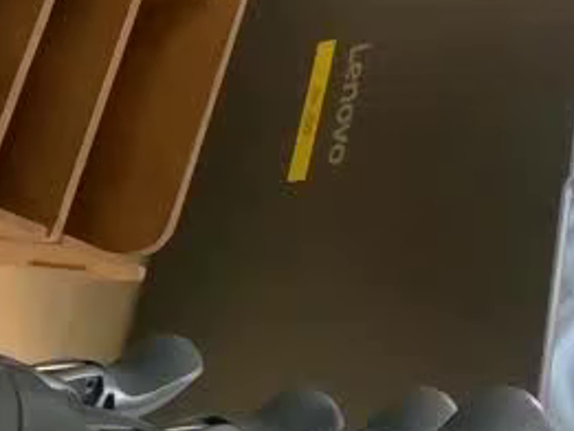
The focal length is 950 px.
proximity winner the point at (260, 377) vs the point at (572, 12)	The point at (572, 12).
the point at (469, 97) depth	0.354 m.
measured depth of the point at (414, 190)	0.361 m.
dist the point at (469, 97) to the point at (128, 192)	0.143 m.
